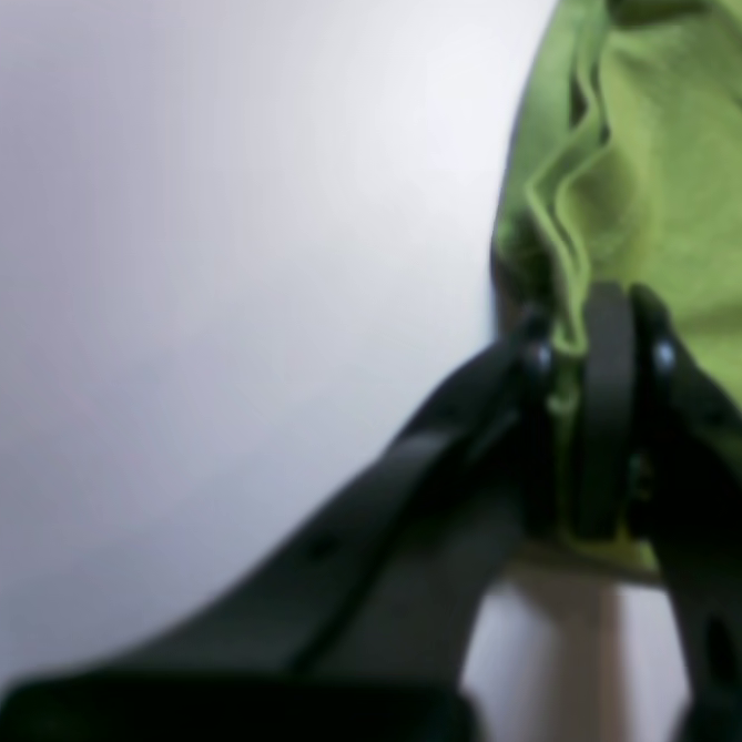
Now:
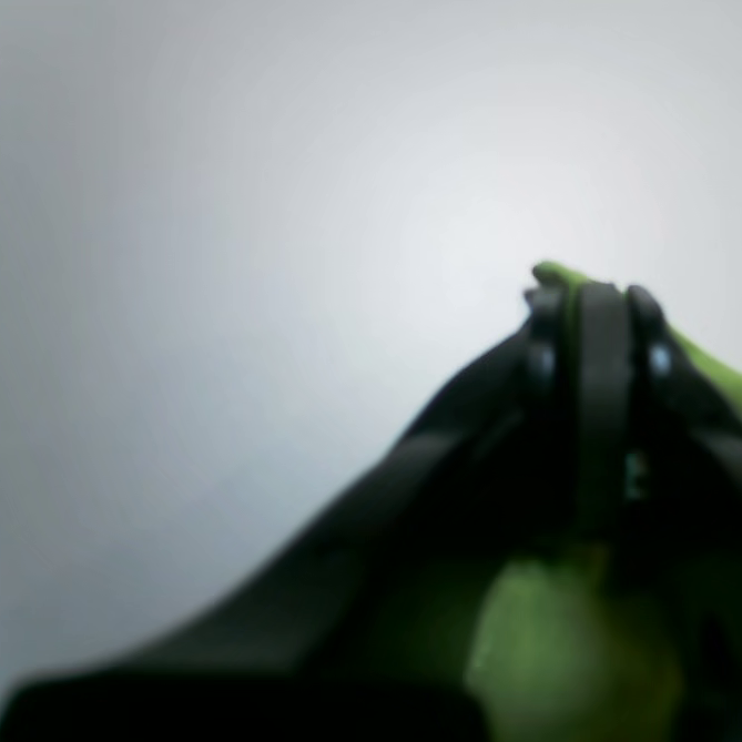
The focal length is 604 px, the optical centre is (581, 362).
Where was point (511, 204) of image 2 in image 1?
out of view
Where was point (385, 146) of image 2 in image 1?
out of view
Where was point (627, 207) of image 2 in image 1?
out of view
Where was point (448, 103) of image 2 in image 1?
out of view
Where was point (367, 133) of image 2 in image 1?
out of view
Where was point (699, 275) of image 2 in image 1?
out of view
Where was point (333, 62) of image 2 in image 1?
out of view
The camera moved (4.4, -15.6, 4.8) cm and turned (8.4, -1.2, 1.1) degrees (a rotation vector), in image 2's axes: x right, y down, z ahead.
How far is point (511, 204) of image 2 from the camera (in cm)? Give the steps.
In image 1: out of view, so can't triangulate
Depth by eye ≈ 12.9 cm
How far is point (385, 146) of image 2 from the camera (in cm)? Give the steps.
In image 1: out of view, so can't triangulate
Depth by eye ≈ 12.7 cm
